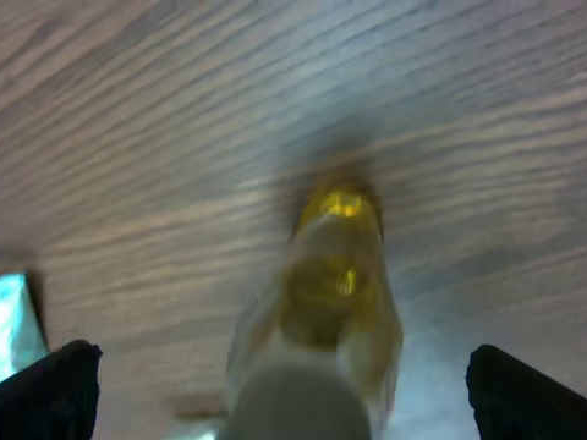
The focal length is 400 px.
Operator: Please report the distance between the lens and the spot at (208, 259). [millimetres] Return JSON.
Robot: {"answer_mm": 236}
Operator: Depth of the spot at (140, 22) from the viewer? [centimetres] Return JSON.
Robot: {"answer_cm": 21.1}
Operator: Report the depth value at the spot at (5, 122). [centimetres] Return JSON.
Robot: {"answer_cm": 23.8}
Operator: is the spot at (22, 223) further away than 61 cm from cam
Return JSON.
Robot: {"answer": false}
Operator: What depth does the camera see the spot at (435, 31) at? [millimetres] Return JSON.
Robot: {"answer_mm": 189}
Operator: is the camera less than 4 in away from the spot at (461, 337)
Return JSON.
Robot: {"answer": false}
